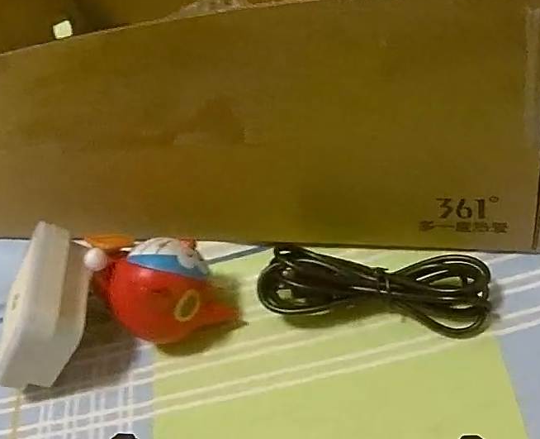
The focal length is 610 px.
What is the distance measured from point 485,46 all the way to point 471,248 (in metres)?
0.106

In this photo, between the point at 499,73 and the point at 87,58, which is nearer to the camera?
the point at 499,73

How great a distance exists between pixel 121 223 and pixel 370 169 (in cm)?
13.7

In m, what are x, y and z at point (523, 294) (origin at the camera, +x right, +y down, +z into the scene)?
(0.106, 0.030, 0.242)

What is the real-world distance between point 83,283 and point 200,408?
0.075 metres

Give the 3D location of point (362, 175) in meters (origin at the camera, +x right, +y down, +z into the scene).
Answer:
(0.036, -0.017, 0.239)

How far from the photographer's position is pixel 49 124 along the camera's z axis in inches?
10.13

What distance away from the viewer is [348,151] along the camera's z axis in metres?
0.231

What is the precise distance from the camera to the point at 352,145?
227 millimetres

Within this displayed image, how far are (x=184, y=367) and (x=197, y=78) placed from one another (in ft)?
0.411

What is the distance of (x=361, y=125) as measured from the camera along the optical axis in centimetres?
21.9

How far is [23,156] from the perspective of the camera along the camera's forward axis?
0.281m

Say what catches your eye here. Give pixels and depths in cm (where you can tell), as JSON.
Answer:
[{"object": "open cardboard box", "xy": [234, 123], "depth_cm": 23.2}, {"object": "coiled black cable", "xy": [378, 288]}]

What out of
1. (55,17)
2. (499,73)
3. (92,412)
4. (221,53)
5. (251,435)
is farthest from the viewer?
(55,17)

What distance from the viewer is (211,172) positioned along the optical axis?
0.852 ft

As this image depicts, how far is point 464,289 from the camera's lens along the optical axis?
232 millimetres

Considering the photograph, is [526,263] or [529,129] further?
[526,263]

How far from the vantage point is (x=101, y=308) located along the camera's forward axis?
29.8 centimetres
